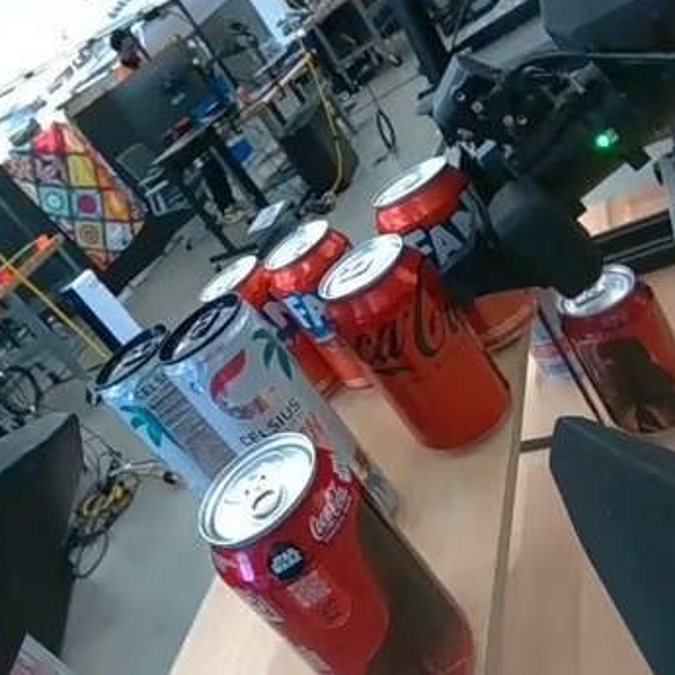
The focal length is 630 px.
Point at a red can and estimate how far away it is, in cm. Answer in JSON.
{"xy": [422, 336], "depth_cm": 33.5}
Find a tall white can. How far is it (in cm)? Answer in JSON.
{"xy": [238, 393], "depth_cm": 31.1}
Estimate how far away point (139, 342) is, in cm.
37.9
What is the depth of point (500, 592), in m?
0.29
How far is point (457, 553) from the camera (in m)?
0.32
